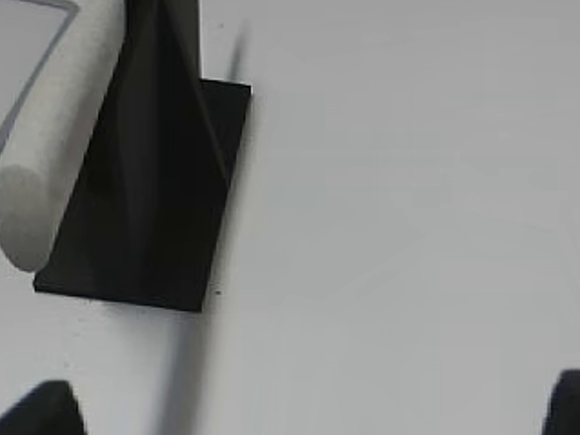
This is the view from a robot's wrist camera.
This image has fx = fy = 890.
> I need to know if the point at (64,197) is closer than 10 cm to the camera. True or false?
False.
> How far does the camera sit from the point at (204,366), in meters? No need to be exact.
0.39
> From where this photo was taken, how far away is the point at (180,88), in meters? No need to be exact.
0.41
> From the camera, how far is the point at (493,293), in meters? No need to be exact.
0.43
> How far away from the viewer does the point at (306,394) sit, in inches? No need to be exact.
15
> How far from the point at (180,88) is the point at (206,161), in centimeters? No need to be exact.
5
